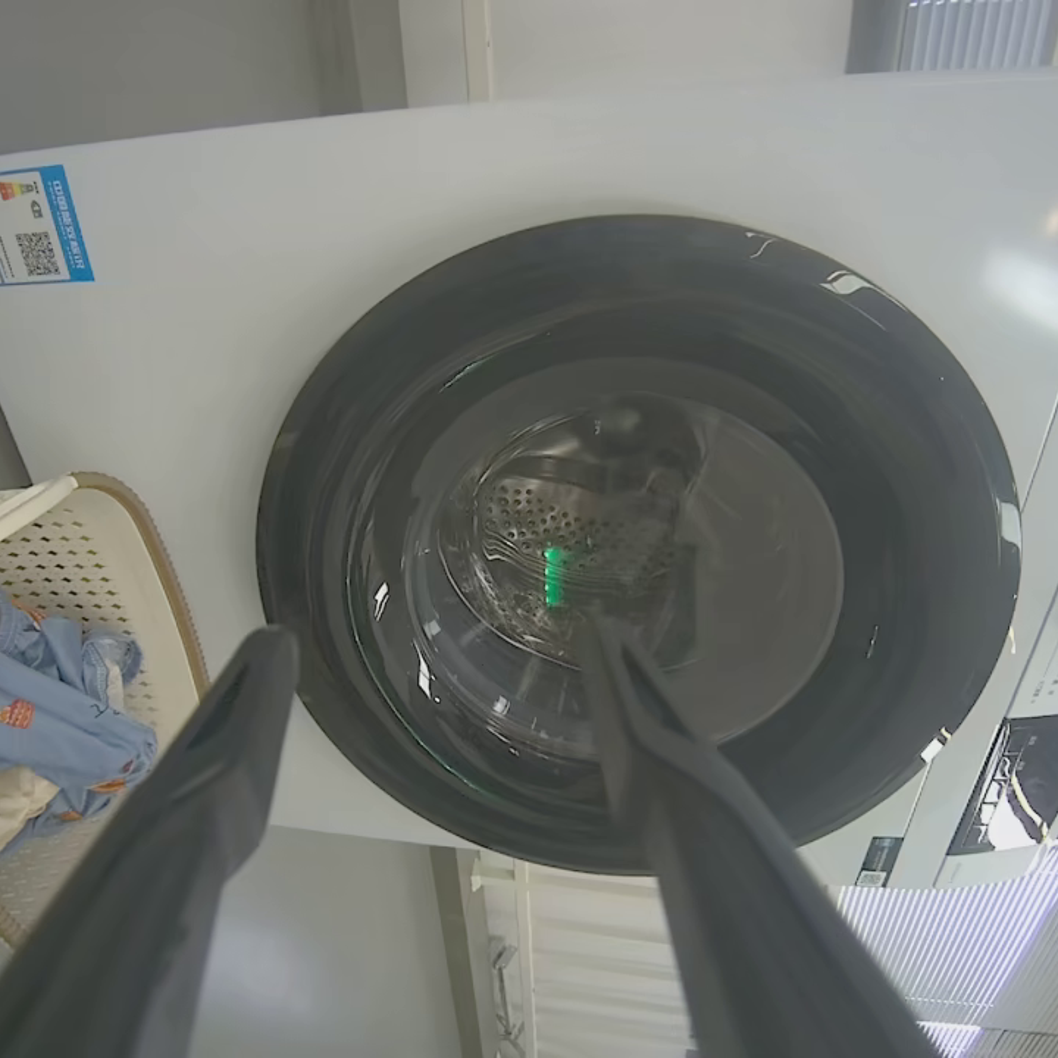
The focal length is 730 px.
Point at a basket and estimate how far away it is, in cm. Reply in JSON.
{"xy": [56, 538], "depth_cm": 50.7}
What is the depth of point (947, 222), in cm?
33.8
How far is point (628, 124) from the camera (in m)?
0.351
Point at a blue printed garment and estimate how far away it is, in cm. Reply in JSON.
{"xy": [5, 681], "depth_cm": 43.5}
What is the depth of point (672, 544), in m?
0.500
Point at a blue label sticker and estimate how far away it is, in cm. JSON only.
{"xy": [5, 210], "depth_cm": 43.6}
